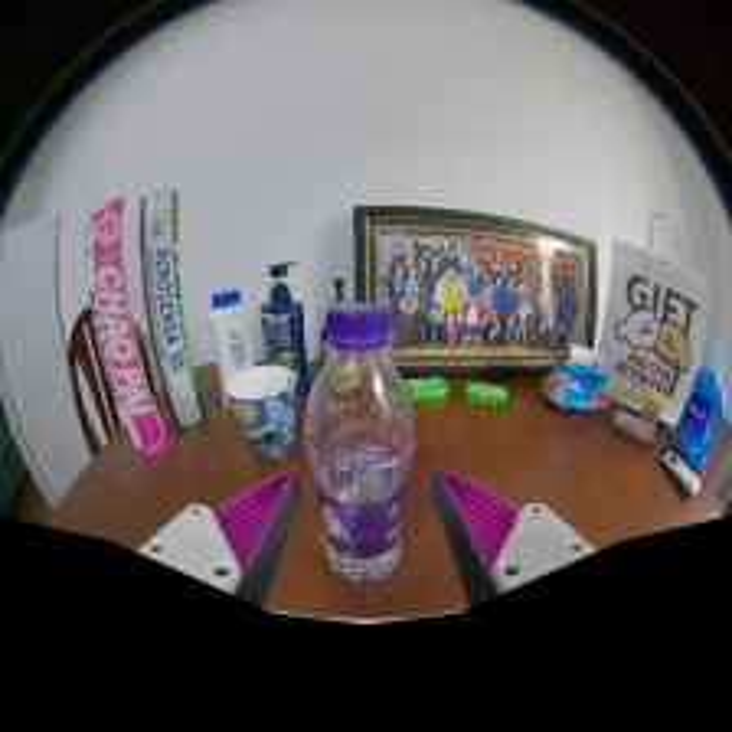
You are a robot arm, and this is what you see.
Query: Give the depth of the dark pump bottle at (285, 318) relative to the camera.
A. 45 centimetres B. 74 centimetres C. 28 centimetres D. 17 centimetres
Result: A.
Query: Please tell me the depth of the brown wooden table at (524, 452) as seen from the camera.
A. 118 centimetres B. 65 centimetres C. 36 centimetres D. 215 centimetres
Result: C.
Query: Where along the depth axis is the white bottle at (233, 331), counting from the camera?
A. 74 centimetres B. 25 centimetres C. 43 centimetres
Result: C.
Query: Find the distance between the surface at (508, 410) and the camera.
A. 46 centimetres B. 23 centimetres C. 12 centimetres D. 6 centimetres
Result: A.
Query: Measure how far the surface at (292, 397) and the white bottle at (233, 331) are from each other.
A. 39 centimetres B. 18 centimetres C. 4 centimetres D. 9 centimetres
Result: B.
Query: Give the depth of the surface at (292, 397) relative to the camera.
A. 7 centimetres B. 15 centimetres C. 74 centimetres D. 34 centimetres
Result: D.
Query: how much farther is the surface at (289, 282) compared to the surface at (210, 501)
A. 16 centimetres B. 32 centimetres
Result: B.
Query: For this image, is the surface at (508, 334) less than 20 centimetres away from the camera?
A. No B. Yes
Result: A.
